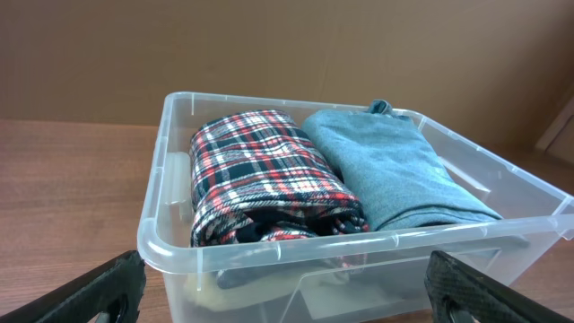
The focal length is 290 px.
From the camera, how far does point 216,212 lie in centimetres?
20.0

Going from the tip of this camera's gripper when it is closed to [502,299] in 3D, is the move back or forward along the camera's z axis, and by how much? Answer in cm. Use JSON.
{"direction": "back", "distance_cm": 3.2}

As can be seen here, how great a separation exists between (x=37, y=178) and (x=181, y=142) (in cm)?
20.3

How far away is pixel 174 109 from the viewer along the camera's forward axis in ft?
1.079

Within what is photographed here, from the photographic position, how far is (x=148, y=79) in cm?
52.2

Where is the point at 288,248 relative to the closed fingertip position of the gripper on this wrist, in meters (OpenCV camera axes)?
(0.002, 0.015, 0.068)

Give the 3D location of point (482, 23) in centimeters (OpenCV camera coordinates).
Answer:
(42.3, -30.2, 62.5)

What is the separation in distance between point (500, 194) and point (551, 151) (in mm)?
758

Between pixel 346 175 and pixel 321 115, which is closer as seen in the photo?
pixel 346 175

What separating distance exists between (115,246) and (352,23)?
53.2cm

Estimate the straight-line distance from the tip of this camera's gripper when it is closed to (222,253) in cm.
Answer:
6.6

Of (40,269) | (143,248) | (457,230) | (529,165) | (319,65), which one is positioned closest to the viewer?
(143,248)

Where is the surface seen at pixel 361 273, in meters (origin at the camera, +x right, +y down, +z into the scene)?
(0.053, 0.079, 0.207)

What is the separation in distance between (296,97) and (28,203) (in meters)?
0.463

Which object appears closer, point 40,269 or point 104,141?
point 40,269

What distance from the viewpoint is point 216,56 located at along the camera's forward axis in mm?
530

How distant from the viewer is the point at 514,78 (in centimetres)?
73.1

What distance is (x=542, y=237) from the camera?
255 mm

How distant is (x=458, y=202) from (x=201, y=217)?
8.95 inches

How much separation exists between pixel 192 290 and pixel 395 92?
63.3cm

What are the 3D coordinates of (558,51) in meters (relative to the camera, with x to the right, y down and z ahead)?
(0.677, -0.277, 0.720)

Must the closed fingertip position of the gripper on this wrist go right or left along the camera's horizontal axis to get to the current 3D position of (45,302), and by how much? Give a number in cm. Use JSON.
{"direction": "left", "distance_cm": 5.1}

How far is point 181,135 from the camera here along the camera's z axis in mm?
365

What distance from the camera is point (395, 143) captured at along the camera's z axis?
36.4 centimetres

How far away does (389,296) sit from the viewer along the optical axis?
0.820 ft

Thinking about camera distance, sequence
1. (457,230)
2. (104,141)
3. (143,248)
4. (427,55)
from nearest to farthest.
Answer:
(143,248)
(457,230)
(104,141)
(427,55)

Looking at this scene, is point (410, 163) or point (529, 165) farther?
point (529, 165)
